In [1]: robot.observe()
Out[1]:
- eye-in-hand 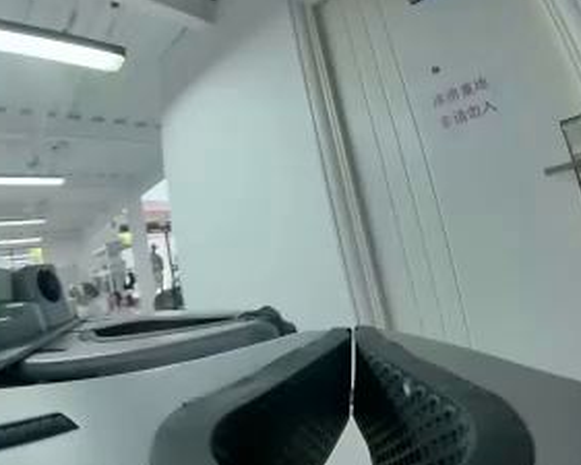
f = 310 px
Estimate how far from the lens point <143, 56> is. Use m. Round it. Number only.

2.0

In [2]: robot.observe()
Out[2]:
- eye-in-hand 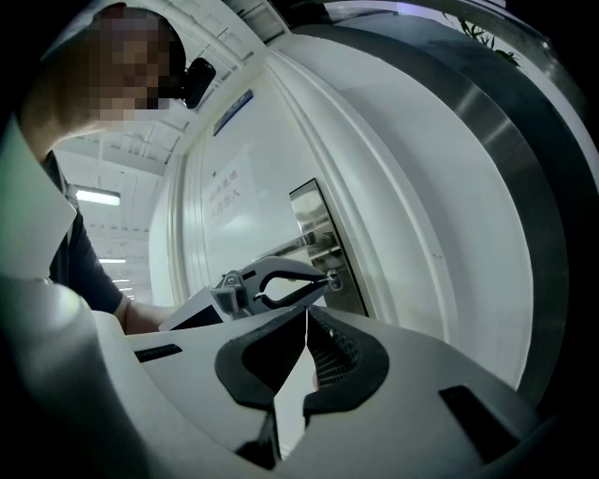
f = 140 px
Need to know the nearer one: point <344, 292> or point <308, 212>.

point <344, 292>

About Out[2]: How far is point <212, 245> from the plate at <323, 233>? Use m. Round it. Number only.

0.4

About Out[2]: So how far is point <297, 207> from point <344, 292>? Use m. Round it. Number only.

0.2

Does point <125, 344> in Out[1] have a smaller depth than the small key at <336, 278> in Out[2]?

Yes.

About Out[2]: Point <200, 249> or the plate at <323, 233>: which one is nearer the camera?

plate at <323, 233>

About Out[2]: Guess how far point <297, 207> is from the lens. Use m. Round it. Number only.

0.3

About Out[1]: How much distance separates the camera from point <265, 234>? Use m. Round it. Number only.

1.4

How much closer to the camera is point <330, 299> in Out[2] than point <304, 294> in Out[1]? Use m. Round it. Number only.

1.0

